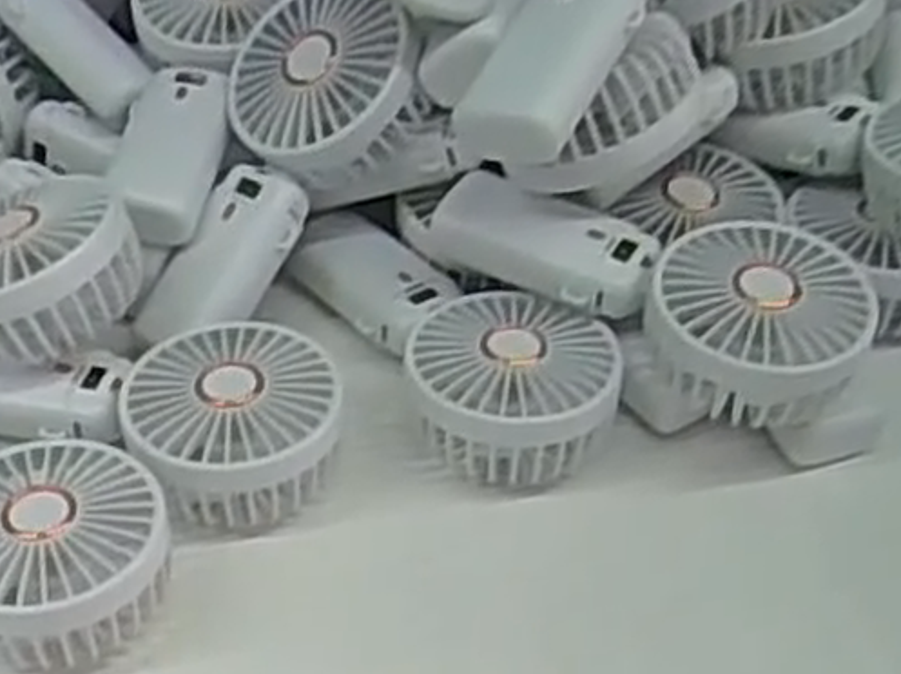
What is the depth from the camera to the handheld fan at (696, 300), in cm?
58.7
